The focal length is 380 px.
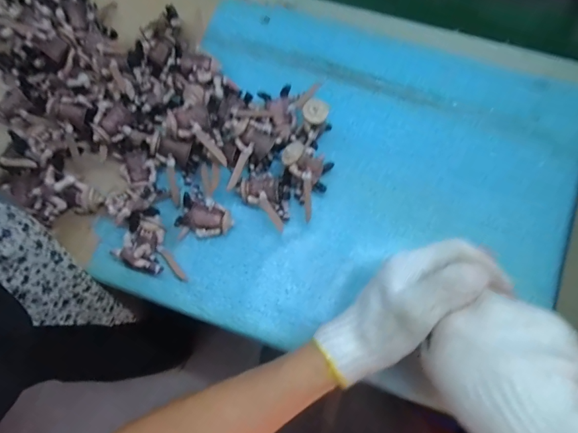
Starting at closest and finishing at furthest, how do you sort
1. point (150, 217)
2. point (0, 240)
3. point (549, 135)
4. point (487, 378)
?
point (487, 378) → point (0, 240) → point (150, 217) → point (549, 135)

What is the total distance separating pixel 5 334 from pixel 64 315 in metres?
0.088

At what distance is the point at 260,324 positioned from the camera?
39.6 cm

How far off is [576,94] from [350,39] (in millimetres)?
283

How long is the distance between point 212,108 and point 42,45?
23.2 centimetres

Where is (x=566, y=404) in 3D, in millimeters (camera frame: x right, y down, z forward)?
(175, 119, 241)

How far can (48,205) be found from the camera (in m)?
0.415

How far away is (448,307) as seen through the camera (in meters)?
0.274

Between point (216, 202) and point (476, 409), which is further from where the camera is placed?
point (216, 202)

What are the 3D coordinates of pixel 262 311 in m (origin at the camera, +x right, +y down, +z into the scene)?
(-0.028, 0.101, 0.399)

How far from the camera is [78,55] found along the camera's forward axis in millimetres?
472

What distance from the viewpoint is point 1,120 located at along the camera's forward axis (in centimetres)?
44.0

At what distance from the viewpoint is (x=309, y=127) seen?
0.419 m

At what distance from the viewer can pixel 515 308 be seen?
27.0 cm

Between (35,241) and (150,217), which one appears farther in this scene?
(150,217)

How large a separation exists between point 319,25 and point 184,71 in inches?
7.61

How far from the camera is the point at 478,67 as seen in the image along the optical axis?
0.495 meters

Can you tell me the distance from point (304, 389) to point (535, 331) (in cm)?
17.4

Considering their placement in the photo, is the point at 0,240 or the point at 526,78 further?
the point at 526,78

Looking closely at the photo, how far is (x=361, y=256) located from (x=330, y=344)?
0.422 feet

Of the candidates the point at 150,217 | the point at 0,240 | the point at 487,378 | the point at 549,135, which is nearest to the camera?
the point at 487,378

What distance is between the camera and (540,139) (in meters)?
0.449

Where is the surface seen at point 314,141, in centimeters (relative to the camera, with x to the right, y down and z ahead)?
(3.0, -8.8, 44.4)
